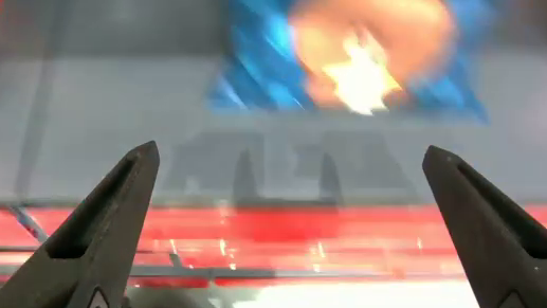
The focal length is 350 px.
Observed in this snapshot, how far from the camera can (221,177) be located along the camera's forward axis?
0.264 m

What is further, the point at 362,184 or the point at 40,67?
the point at 40,67

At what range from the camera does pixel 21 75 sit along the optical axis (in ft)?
0.976

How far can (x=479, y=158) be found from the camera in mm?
270

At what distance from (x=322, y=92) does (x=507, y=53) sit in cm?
18.1

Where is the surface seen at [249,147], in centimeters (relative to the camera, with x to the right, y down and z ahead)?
(-1.9, -0.5, 27.4)

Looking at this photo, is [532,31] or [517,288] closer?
[517,288]

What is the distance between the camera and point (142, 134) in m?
0.277

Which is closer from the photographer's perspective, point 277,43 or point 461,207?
point 461,207

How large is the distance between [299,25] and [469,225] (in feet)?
0.549

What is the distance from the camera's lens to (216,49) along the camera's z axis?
31.1 centimetres

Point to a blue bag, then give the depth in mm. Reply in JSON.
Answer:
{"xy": [356, 48], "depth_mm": 234}

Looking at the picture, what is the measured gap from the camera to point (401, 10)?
0.216m

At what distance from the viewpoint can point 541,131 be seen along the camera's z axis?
0.279 meters

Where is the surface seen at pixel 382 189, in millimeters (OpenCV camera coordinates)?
(81, 27, 260)

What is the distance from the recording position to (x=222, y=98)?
0.943 feet

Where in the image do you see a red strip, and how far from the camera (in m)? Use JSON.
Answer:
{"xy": [302, 239], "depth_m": 0.282}

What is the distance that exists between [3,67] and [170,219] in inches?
8.17

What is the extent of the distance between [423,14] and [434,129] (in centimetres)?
9.8
